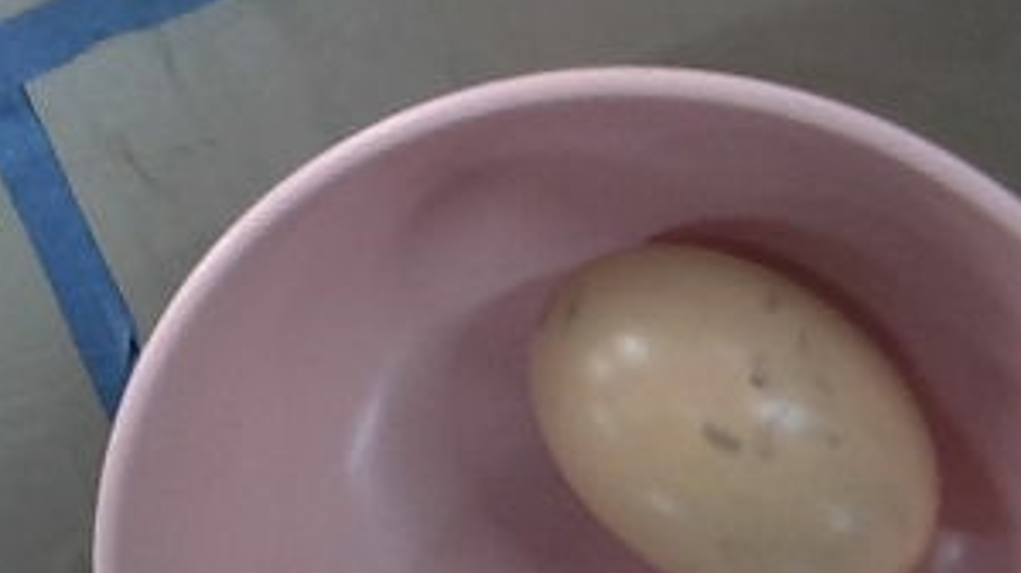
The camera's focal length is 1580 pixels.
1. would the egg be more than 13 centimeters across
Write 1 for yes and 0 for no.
0
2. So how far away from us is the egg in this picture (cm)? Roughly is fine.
20
